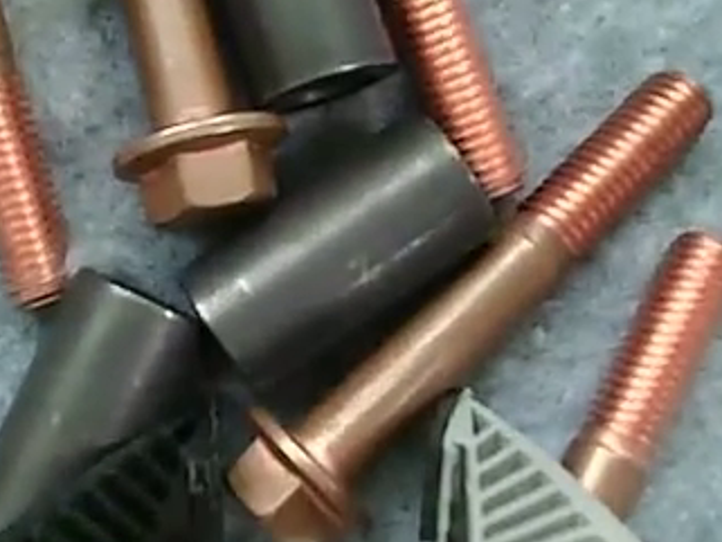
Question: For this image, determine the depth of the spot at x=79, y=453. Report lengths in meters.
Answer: 0.104

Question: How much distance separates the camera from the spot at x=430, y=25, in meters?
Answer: 0.115

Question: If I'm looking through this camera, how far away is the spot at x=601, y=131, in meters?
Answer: 0.121

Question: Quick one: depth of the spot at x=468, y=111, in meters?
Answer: 0.116

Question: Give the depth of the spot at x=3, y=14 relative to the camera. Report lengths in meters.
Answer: 0.112

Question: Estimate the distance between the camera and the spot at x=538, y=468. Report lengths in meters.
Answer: 0.107

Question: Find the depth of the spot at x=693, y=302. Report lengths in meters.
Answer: 0.120

